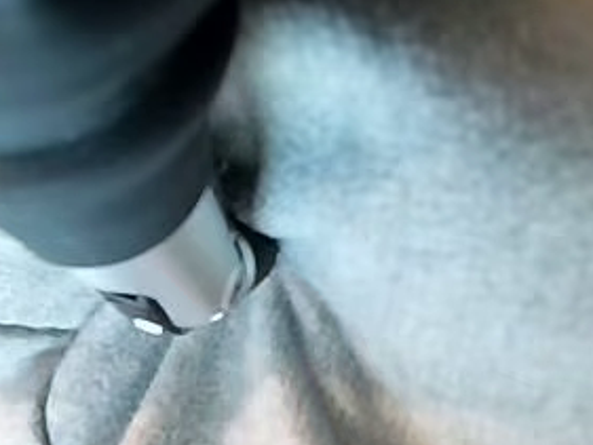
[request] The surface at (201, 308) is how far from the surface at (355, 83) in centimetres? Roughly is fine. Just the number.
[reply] 4
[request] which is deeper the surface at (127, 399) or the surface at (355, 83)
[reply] surface at (127, 399)
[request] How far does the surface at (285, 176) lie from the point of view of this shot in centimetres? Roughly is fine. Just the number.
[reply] 10
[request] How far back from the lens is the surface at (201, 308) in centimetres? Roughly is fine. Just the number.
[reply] 10
